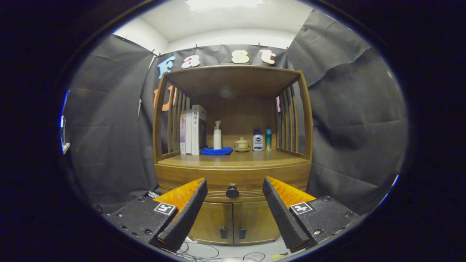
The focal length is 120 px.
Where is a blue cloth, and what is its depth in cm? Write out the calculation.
Location: (208, 151)
Edge pixels: (200, 151), (232, 151)
Size in the image = 232 - 200 = 32 px
Real size: about 15.2 cm
Distance = focal length * real size / size in the image = 120 * 15.2 / 32 = 57.0 cm
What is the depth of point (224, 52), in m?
0.985
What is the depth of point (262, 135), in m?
0.697
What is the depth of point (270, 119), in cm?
70.5
